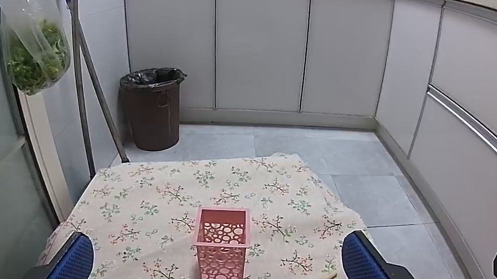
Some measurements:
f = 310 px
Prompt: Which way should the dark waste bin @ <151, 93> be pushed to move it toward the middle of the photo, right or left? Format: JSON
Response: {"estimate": "right"}

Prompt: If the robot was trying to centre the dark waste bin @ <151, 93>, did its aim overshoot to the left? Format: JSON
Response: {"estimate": "no"}

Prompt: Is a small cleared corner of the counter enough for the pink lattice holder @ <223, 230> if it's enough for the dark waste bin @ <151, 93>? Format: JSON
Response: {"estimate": "yes"}

